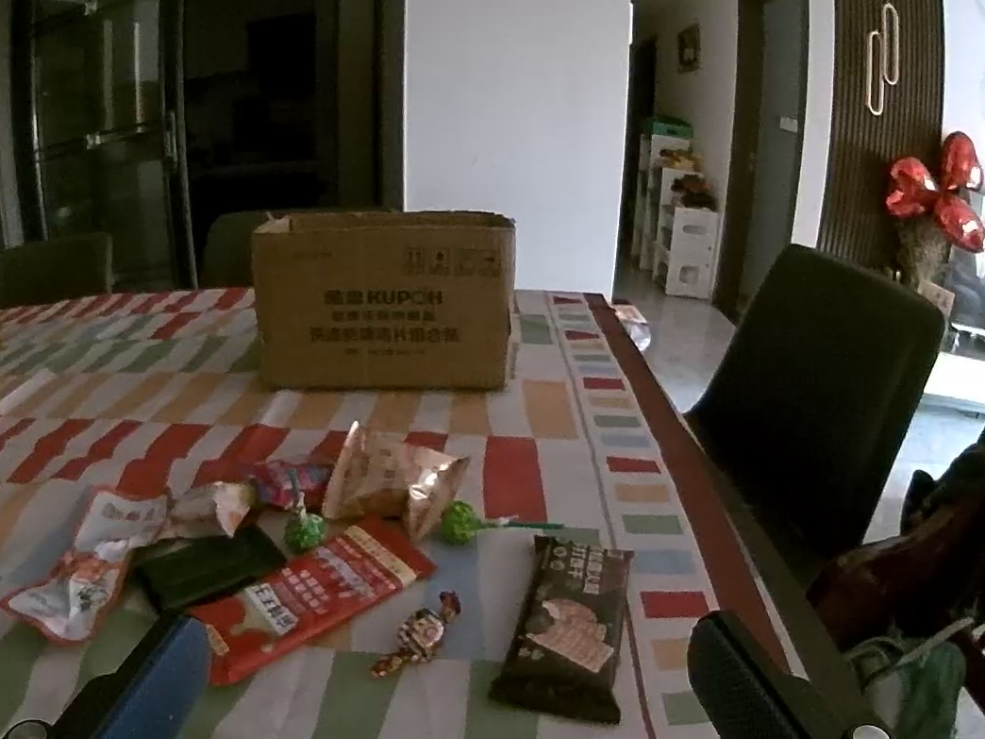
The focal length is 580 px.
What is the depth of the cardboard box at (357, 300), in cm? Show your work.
Physical size ≈ 22.9 cm
Opposite edges: (256, 300), (511, 300)
Apparent size = 511 − 256 = 255 px
Distance from the camera = focal length × physical size ÷ apparent size = 580 × 22.9 ÷ 255 = 52.1 cm
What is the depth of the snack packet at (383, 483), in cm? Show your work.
Physical size ≈ 7.9 cm
Opposite edges: (334, 467), (447, 504)
Apparent size = √((447 − 334)² + (504 − 467)²) = 119 px
Distance from the camera = focal length × physical size ÷ apparent size = 580 × 7.9 ÷ 119 = 38.5 cm
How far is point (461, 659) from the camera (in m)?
0.28
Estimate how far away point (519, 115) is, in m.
1.38
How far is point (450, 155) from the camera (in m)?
1.45
